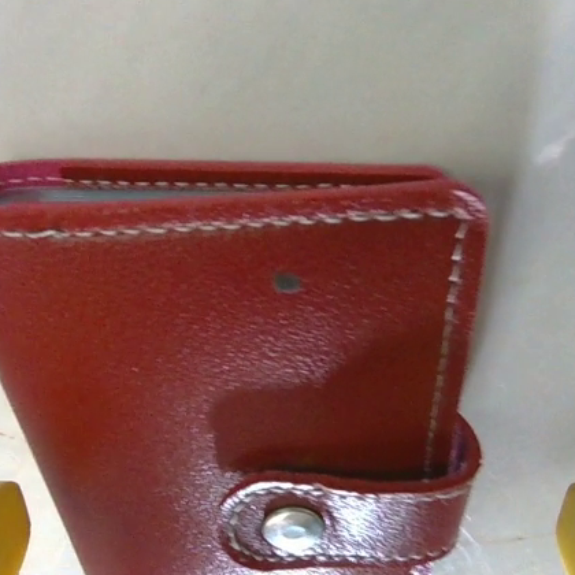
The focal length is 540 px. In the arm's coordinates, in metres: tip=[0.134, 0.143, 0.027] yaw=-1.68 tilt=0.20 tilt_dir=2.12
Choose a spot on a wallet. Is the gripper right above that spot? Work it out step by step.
Wallet: pixel (226, 345)
Going straight down, the gripper lands at: (293, 511)
Gap right in the picture ≈ -0.008 m
Gap up in the picture ≈ 0.039 m
Picture right, in the arm's axes = (cos(yaw), sin(yaw)) = (cos(-1.68), sin(-1.68)) = (-0.109, -0.994)
Picture up, in the arm's axes = (-sin(yaw), cos(yaw)) = (0.994, -0.109)
Move = gap right * picture right + gap up * picture up = -0.008 * (-0.109, -0.994) + 0.039 * (0.994, -0.109) = (0.040, 0.004) m
Target = tip + move = (0.134, 0.143) + (0.040, 0.004) = (0.174, 0.147) m
Length of the move = sqrt(0.040^2 + 0.004^2) = 0.040 m
Lined up (within 0.02 m)? 0.040 >= 0.02, so no
